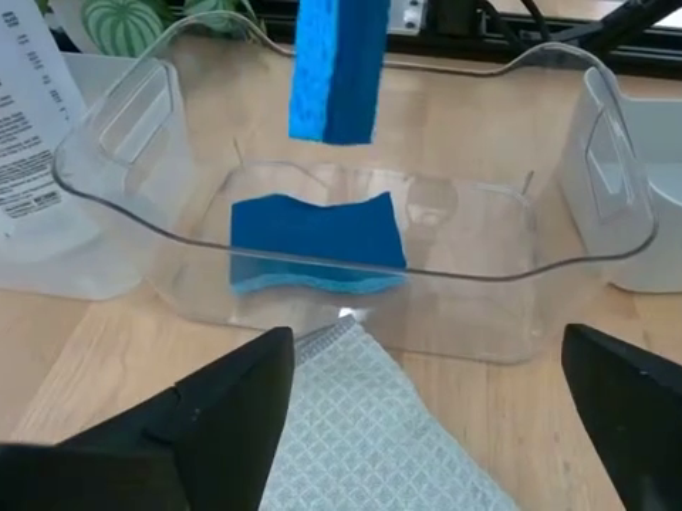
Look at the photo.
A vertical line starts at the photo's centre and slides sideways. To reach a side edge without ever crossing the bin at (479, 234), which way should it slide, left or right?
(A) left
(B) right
A

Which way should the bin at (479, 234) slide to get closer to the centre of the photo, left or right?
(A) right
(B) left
B

